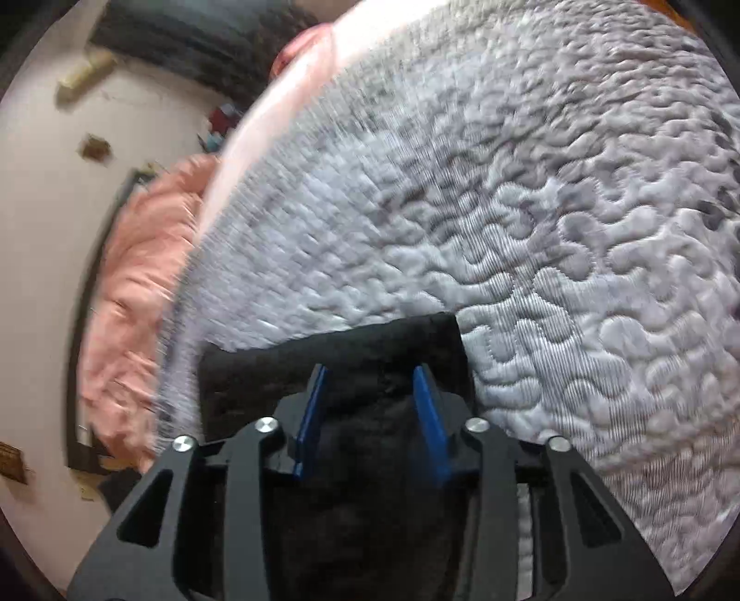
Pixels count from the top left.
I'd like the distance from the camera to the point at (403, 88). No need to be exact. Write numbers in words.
twenty-six centimetres
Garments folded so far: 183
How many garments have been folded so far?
183 garments
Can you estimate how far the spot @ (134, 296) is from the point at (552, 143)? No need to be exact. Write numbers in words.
one hundred eleven centimetres
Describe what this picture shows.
A gripper with blue-edged fingers is over a piece of black fabric on a quilted bed cover, with pinkish bedding and a pale wall beyond.
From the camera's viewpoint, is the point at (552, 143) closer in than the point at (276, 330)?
yes
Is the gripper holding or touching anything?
Perhaps touching the black cloth; it's unclear
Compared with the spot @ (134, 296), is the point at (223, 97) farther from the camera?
yes
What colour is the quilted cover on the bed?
The quilted cover is silvery grey.
